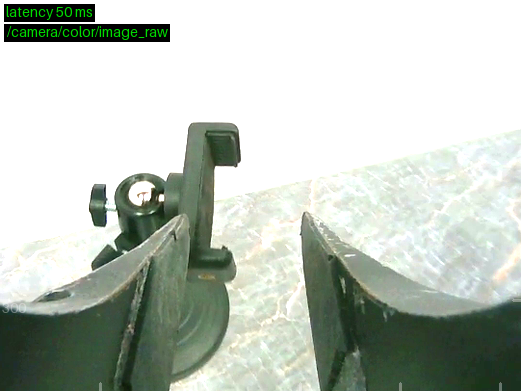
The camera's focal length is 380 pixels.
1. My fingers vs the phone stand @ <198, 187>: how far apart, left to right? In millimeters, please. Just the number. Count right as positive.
-21
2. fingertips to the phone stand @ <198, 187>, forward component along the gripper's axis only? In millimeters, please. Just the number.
24
